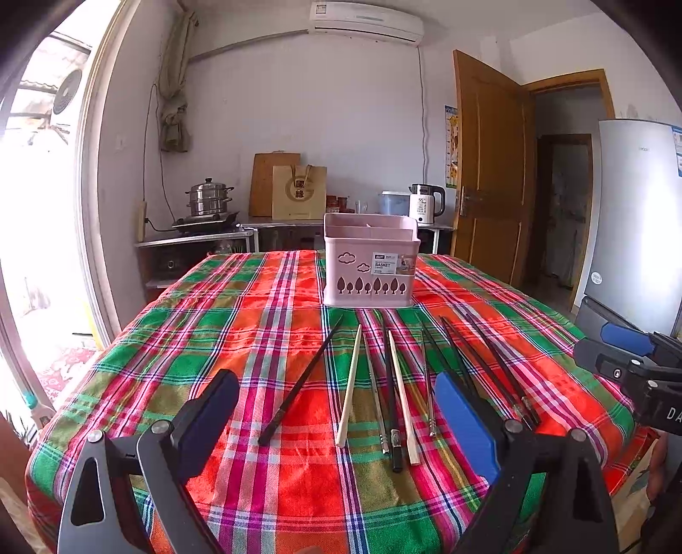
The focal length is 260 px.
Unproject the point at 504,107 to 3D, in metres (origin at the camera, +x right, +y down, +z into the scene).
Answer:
(1.142, -1.312, 1.153)

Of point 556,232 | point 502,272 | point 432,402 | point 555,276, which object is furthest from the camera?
point 555,276

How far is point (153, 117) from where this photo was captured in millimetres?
1012

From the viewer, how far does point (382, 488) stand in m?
0.14

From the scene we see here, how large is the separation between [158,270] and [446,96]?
2409mm

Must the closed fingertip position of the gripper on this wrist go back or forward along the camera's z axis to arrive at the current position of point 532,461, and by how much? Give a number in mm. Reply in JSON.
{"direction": "back", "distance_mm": 83}

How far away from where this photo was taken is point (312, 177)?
4.544 ft

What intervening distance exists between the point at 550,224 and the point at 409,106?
258.5 centimetres

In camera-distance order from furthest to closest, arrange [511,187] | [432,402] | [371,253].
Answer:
[511,187] → [371,253] → [432,402]

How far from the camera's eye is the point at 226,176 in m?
1.53

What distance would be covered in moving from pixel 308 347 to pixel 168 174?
6.097 ft

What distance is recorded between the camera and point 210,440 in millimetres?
75

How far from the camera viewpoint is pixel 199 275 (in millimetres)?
533

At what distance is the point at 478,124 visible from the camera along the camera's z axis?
3.874ft

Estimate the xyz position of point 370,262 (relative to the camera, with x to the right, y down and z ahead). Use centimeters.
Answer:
(4.9, -5.4, 39.2)

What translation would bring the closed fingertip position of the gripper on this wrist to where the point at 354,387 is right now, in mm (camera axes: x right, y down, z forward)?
(16, 52, 114)

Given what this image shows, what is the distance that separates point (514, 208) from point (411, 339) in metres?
1.76

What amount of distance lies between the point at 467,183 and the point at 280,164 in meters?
1.19

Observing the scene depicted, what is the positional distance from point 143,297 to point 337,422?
158.8 centimetres

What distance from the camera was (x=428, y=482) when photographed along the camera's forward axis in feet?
0.47

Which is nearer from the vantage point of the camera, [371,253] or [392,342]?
[392,342]

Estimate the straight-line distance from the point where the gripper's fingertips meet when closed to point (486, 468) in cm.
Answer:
8.8

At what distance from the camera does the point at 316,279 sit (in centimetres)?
51.9

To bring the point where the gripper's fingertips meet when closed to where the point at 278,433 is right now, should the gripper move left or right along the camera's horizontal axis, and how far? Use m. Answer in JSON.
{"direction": "left", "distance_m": 0.047}

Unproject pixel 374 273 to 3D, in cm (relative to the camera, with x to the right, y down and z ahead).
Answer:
(5.5, -3.8, 39.9)

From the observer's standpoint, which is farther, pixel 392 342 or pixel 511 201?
pixel 511 201

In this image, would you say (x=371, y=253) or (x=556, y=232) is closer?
(x=371, y=253)
